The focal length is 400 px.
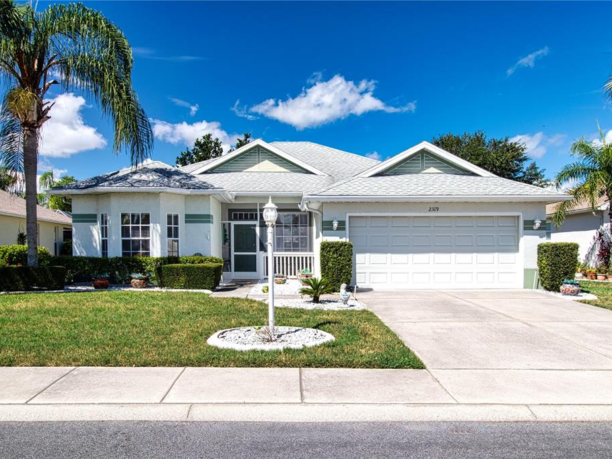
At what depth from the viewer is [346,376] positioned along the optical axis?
5.18 metres

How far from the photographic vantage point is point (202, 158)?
3880cm

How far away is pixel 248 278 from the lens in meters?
15.9

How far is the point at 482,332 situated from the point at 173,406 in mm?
5697

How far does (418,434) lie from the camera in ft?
12.6

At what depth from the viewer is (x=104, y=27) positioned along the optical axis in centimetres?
1166

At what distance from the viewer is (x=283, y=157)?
58.5ft

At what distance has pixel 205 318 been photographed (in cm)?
823

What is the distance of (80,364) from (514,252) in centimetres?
1267

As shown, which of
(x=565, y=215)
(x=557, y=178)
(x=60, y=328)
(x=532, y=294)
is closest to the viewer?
(x=60, y=328)

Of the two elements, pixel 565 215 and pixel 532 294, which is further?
pixel 565 215

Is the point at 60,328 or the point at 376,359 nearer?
the point at 376,359

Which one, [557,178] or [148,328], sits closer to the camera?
[148,328]

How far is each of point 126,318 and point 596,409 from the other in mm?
7729

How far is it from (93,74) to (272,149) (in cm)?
775

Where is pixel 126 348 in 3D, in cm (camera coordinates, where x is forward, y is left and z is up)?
(612, 275, -182)

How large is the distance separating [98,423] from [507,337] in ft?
21.3

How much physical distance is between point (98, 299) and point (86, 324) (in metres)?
3.12

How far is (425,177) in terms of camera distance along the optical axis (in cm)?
1450

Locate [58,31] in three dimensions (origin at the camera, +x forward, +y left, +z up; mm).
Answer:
(11391, 7115, 5673)

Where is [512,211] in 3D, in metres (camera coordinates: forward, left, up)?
(13.20, -6.65, 0.58)

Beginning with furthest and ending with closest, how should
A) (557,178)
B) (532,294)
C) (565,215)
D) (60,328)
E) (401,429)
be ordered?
(565,215) > (557,178) > (532,294) > (60,328) > (401,429)

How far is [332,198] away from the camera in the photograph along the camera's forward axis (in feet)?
40.9
